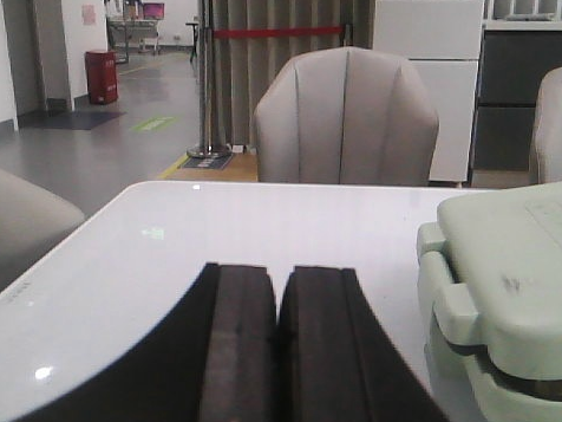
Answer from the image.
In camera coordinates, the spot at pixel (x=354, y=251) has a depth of 69.5 centimetres.
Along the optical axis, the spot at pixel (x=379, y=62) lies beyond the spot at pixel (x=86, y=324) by 103.3 centimetres.
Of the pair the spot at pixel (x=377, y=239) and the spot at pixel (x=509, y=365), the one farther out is the spot at pixel (x=377, y=239).
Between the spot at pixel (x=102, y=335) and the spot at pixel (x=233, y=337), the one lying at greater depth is the spot at pixel (x=102, y=335).
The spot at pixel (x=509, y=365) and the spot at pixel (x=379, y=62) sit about 133.2 centimetres from each other.
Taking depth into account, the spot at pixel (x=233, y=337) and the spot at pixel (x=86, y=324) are 48.6 centimetres apart.
